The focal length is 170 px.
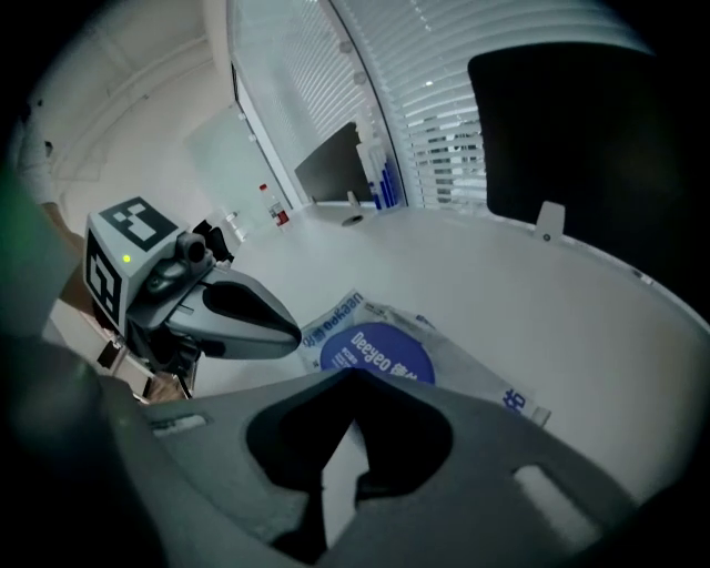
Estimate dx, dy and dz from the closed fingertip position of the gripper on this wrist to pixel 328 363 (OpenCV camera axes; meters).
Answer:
(-0.019, 0.021, 0.038)

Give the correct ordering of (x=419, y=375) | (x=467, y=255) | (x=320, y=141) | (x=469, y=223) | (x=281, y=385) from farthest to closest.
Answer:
1. (x=320, y=141)
2. (x=469, y=223)
3. (x=467, y=255)
4. (x=419, y=375)
5. (x=281, y=385)

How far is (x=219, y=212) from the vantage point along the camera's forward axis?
1.67 m

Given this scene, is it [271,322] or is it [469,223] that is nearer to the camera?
[271,322]

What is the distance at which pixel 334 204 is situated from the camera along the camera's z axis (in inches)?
29.58

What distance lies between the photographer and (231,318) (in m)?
0.11

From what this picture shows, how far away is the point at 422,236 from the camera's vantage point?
0.28 metres

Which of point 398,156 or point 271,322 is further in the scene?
point 398,156

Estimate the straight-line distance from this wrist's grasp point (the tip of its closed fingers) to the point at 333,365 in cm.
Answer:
4.4

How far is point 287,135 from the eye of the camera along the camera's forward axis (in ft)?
2.42

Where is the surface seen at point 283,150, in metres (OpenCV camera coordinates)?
(-0.506, -0.917, 0.925)

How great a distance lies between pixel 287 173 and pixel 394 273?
1.37 meters

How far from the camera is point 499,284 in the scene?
0.507 feet

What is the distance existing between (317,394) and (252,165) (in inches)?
94.69

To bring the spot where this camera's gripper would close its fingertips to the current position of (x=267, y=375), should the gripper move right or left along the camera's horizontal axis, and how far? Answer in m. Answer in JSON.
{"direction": "left", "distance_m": 0.101}

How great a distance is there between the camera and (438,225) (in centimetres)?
29.0

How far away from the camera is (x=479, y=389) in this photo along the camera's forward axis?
96 mm

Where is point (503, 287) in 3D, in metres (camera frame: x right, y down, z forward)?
(0.160, 0.005, 0.150)

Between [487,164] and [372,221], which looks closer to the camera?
[487,164]

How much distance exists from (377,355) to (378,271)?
0.463ft

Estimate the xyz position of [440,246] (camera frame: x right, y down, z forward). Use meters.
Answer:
(0.131, -0.056, 0.241)

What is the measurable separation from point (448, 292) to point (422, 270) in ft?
0.17

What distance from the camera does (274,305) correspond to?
0.503 feet

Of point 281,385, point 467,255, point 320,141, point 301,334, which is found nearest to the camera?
point 281,385

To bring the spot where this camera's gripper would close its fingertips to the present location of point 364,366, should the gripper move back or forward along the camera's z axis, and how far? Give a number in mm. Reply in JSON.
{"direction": "forward", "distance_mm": 25}

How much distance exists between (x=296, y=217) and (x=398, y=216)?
661mm

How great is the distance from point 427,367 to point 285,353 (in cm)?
11.4
